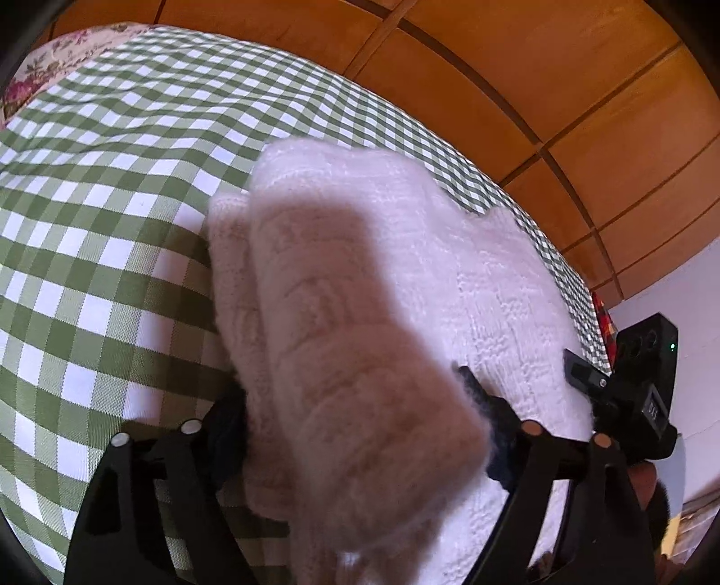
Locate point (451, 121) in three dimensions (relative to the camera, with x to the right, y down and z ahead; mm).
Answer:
(168, -327, 405)

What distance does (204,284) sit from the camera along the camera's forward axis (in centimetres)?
10.4

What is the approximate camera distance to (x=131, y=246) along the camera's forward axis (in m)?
0.087

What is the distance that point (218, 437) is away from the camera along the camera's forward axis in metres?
0.070

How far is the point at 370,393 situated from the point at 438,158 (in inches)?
13.98

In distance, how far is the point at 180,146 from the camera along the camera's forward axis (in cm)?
12.0

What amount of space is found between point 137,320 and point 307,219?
2.97 inches

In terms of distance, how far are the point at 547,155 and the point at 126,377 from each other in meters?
0.689

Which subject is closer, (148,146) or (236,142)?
(148,146)

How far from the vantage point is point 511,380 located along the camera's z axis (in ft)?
0.352

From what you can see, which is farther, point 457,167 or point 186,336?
point 457,167

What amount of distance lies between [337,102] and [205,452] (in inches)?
12.97

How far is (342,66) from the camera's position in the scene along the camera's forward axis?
32.5 centimetres

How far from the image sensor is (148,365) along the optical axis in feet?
0.253

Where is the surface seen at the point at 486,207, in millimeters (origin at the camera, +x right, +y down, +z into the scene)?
(178, -131, 341)

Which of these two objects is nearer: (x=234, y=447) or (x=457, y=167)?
(x=234, y=447)

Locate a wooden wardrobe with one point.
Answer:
[562, 81]

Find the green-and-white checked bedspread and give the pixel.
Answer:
(112, 189)

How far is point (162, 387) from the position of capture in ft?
0.255
